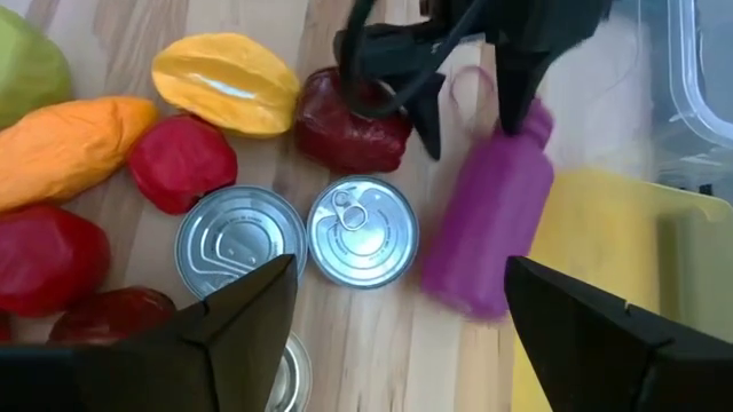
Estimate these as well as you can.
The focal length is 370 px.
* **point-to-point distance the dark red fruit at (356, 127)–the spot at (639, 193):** 33cm
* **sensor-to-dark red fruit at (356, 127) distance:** 26cm
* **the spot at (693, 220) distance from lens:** 36cm
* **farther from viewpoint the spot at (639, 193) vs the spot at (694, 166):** The spot at (639, 193)
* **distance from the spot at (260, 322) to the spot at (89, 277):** 21cm
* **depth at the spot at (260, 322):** 8cm
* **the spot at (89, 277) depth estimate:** 23cm
